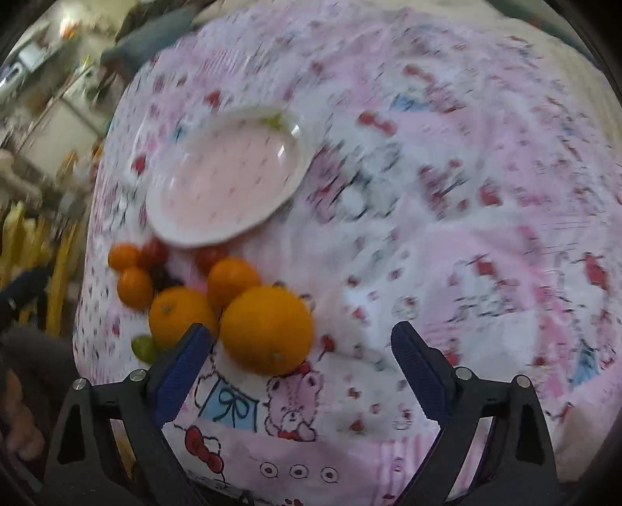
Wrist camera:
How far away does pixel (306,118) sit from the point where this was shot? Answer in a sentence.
Pixel (306,118) sits 10 inches from the camera.
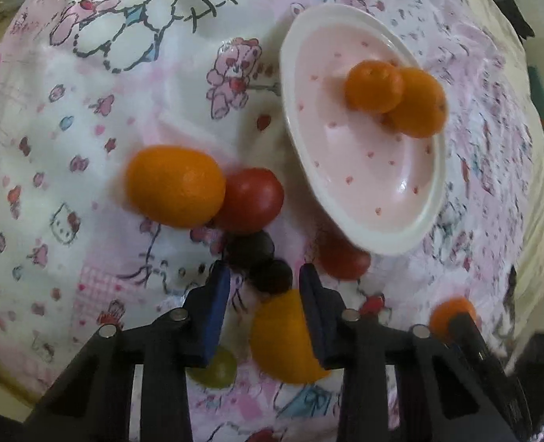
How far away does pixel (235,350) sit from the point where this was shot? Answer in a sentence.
Pixel (235,350) sits 6 inches from the camera.
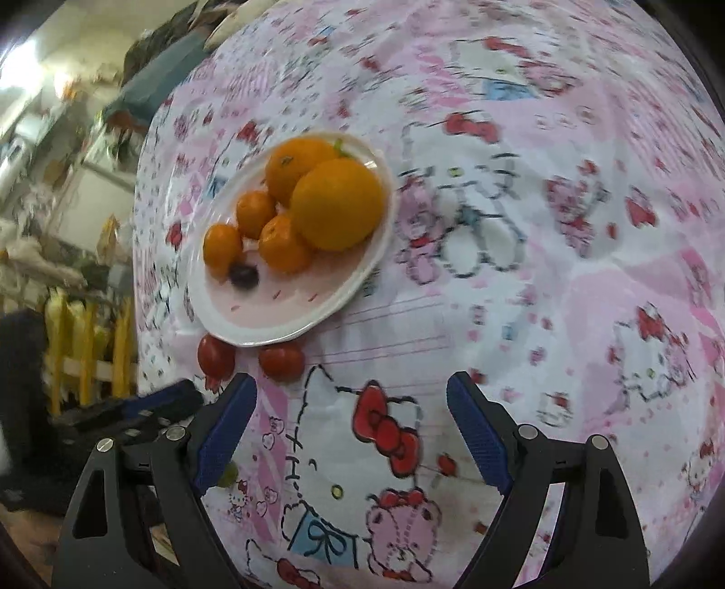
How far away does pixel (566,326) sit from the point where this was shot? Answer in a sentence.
Pixel (566,326) sits 5 inches from the camera.
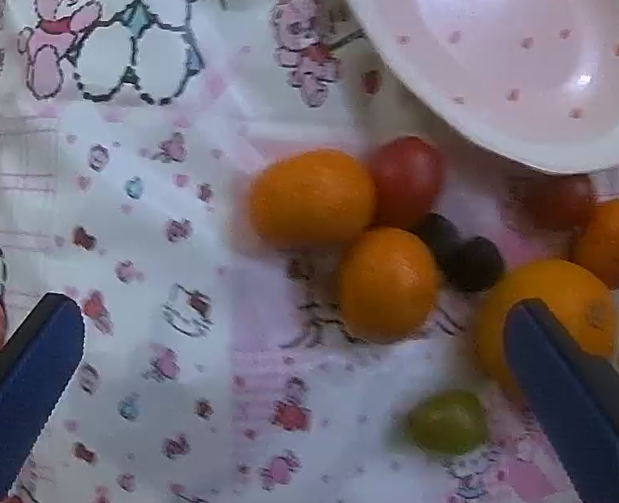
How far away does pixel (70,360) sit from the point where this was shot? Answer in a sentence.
Pixel (70,360) sits 4 inches from the camera.
